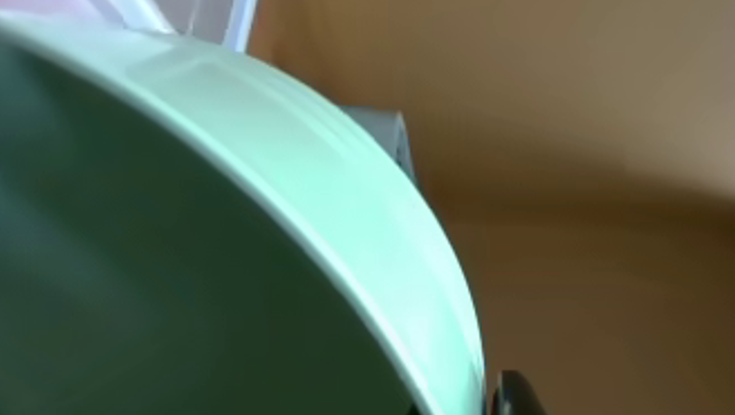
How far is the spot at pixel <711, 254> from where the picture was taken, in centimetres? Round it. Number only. 103
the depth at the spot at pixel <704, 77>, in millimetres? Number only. 785
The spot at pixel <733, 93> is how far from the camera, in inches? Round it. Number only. 32
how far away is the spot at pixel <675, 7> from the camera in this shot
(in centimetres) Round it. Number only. 69
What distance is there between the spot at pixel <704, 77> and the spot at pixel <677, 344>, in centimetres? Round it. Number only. 41
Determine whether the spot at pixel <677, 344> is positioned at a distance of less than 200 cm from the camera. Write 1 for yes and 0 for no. 1
